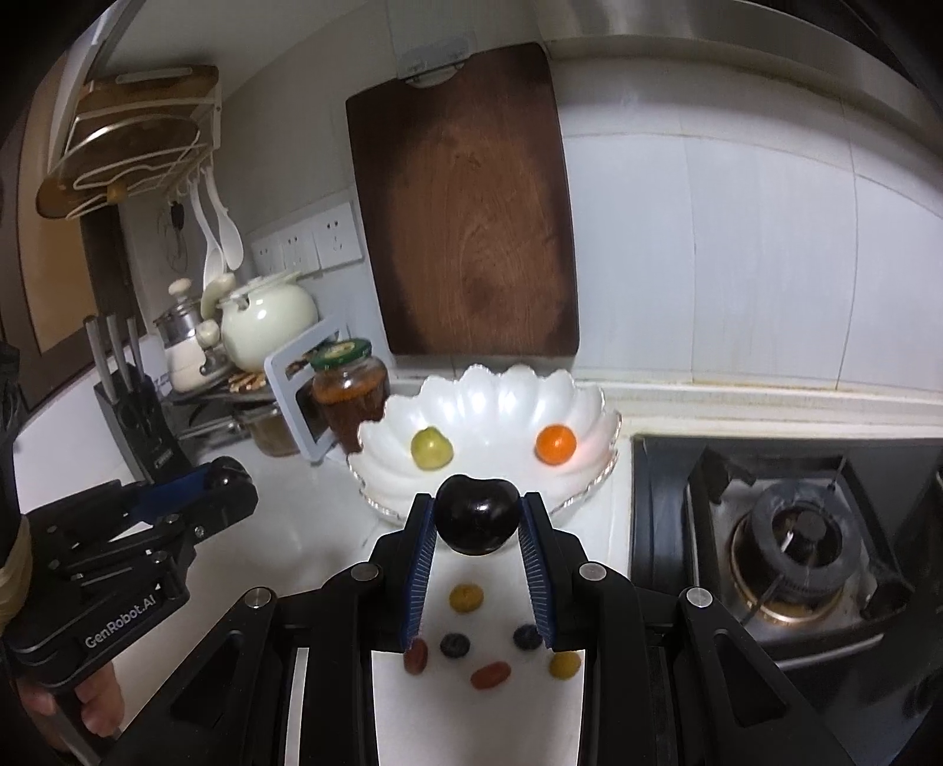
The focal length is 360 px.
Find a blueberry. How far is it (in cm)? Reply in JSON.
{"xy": [453, 644], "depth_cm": 22.8}
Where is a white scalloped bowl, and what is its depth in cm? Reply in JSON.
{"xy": [493, 418], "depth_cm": 48.3}
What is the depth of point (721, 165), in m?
0.272
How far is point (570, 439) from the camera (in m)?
0.380
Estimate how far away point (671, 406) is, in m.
0.436
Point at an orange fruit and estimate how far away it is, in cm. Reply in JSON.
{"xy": [554, 448], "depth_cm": 37.9}
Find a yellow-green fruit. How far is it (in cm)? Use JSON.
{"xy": [430, 448], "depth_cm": 40.2}
